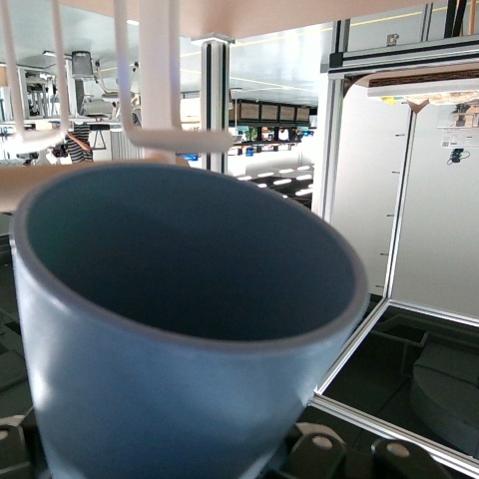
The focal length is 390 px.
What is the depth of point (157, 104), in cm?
15.6
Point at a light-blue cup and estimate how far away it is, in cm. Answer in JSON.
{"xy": [189, 301], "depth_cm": 13.7}
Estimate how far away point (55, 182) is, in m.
0.095
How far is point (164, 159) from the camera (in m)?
0.158
